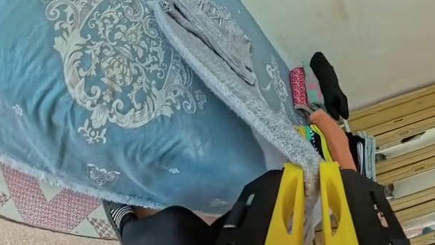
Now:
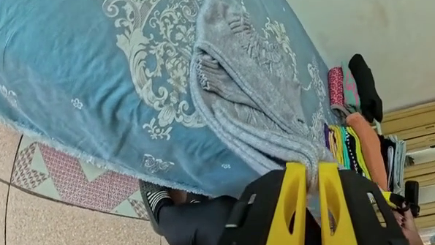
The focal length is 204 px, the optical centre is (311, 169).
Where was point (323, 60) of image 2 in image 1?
[283, 60]
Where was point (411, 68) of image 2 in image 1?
[374, 63]
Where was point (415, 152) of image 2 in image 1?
[387, 148]
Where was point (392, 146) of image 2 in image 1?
[361, 142]
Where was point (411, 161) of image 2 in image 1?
[383, 156]
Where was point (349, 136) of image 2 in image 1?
[313, 134]
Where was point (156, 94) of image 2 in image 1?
[88, 93]
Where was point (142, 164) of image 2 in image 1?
[87, 176]
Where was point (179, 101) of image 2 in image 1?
[113, 100]
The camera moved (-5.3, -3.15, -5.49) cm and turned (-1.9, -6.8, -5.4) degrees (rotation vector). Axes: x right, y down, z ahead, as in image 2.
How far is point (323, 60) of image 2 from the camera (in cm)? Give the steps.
Same point in image 1: (283, 60)
Lens distortion: too large to triangulate
Depth by eye ~ 151.4 cm
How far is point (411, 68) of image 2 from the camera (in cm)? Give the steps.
Same point in image 1: (374, 63)
Lens distortion: too large to triangulate
Depth by eye ~ 163.5 cm
